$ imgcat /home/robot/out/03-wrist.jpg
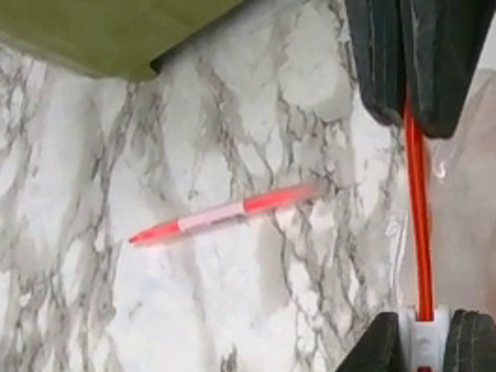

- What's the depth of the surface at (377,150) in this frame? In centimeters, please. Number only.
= 44.1
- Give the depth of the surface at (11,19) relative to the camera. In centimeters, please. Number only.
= 48.3
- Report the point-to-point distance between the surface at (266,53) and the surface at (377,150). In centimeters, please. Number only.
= 11.0
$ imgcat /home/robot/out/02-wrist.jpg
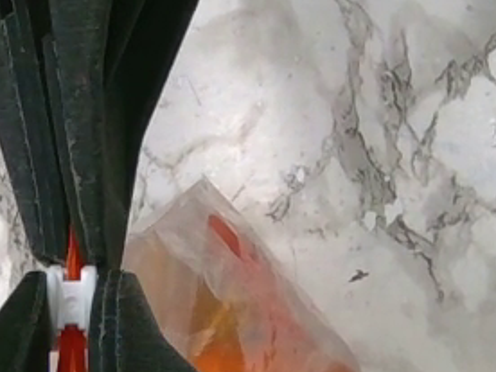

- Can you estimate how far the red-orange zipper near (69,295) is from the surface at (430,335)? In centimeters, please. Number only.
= 24.1
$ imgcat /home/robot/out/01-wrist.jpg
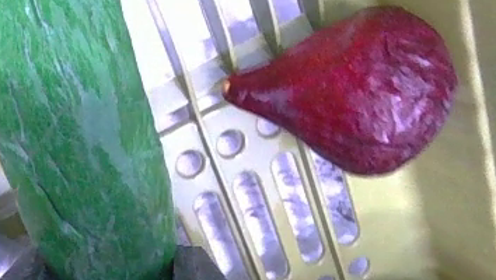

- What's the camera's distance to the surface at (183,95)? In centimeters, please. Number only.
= 19.6
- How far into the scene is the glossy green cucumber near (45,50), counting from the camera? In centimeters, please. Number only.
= 9.4
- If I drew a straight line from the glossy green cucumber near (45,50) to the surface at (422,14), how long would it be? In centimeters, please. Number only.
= 13.4
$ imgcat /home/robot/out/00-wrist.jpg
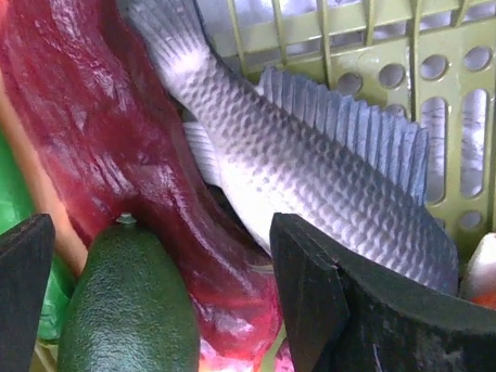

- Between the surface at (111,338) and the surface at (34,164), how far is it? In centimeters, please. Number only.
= 6.9
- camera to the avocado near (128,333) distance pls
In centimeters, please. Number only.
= 16.0
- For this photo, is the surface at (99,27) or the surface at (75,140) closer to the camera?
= surface at (99,27)
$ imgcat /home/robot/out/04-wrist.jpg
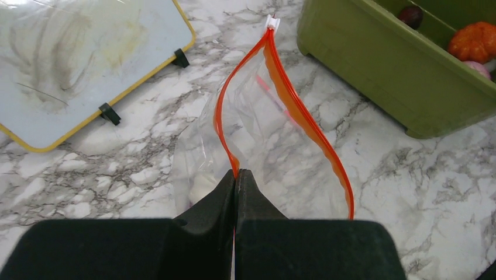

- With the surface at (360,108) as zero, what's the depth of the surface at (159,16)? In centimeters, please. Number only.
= -7.7
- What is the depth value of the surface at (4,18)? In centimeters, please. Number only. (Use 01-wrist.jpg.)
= 9.0
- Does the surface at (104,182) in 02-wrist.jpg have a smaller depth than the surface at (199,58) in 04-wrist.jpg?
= Yes.
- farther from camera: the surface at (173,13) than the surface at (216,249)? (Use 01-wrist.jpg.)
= No.
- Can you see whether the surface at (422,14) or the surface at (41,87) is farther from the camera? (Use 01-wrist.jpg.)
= surface at (422,14)
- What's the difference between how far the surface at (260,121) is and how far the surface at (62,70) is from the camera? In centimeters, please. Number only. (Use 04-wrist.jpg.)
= 9.4
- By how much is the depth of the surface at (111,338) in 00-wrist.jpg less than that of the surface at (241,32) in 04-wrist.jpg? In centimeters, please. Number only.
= 34.0
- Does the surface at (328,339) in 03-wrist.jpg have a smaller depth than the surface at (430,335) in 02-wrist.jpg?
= No.
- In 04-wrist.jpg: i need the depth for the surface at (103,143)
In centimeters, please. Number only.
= 37.2
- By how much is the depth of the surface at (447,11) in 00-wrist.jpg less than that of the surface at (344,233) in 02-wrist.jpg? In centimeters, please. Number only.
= 18.6
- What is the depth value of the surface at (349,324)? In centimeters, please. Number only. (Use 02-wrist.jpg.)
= 35.2
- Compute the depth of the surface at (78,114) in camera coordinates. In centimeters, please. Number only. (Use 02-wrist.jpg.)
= 12.7
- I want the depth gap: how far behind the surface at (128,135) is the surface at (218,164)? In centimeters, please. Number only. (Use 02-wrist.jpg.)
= 23.3
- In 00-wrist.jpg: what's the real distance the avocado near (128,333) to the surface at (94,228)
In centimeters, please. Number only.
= 4.7
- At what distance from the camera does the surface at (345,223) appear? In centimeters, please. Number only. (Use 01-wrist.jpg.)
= 24.1
